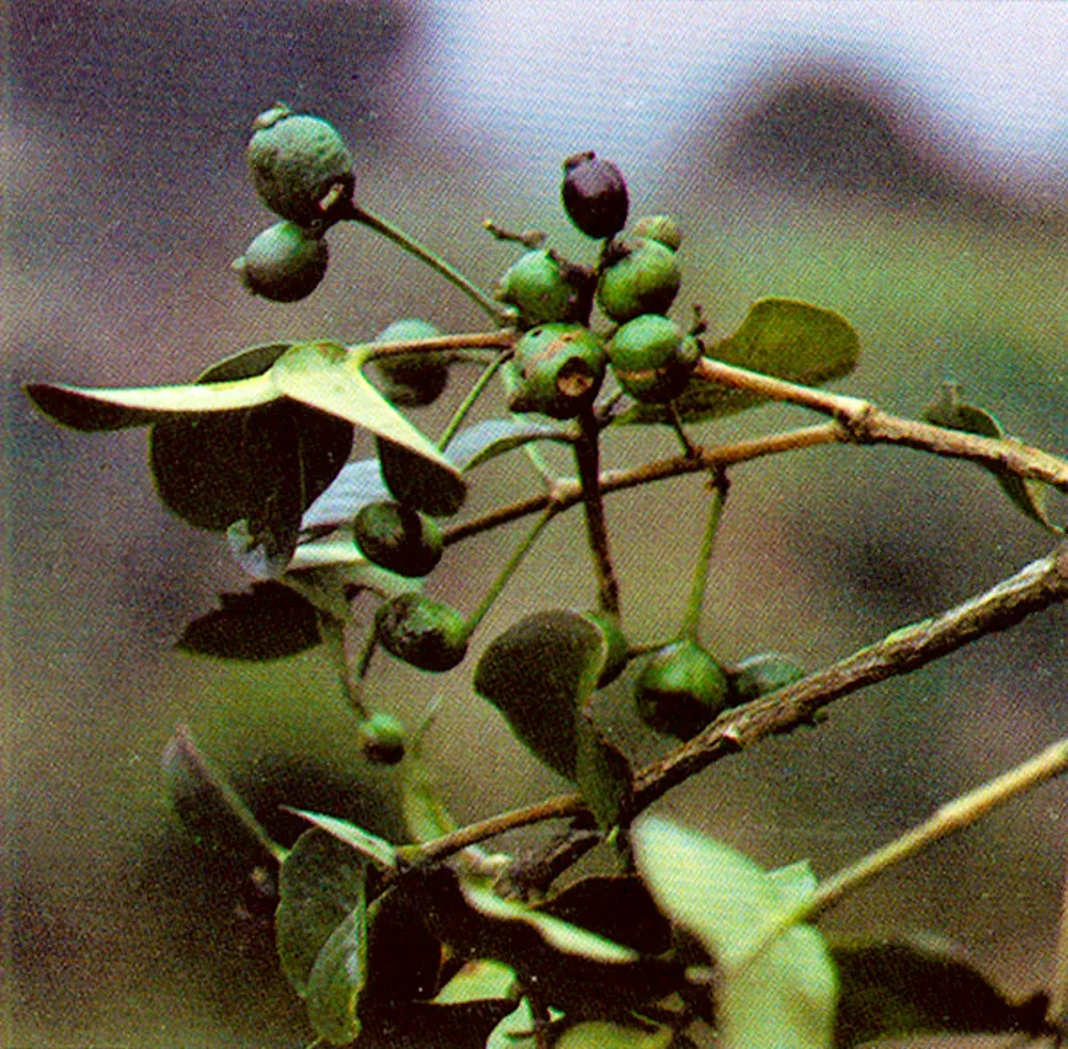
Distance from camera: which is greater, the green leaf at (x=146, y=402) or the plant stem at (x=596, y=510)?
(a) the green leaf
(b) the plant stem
(b) the plant stem
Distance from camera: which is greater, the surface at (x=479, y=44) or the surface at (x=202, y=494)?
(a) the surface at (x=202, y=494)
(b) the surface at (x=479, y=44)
(b) the surface at (x=479, y=44)
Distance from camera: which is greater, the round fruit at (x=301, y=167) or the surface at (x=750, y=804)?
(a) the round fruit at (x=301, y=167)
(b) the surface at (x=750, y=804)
(b) the surface at (x=750, y=804)
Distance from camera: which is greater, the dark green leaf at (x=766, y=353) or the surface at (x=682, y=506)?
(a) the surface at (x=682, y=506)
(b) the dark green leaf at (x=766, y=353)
(a) the surface at (x=682, y=506)
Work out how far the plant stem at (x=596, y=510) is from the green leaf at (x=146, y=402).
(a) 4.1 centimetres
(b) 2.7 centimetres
(a) 4.1 centimetres
